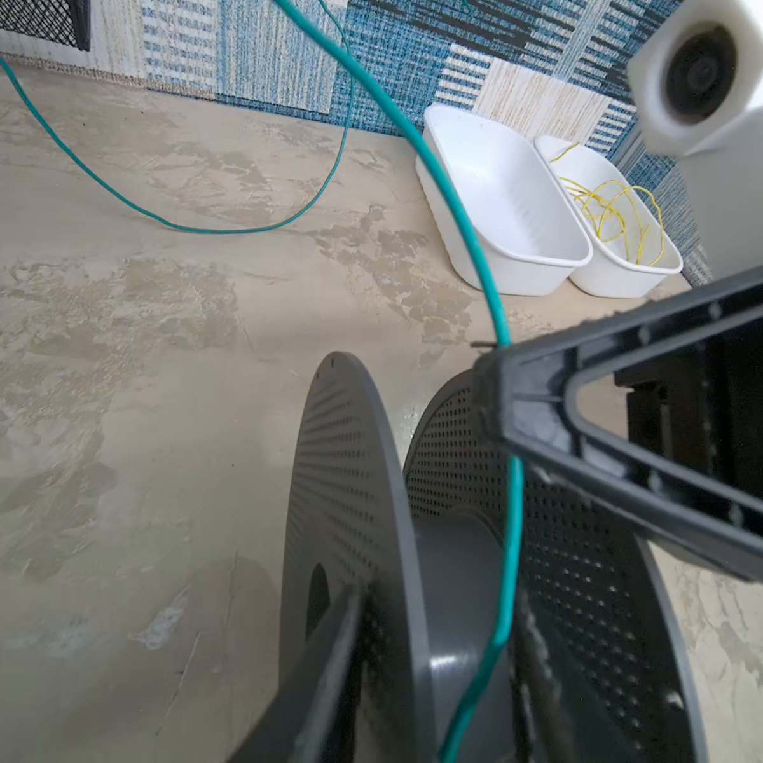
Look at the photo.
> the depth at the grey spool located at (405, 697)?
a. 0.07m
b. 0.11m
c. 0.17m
a. 0.07m
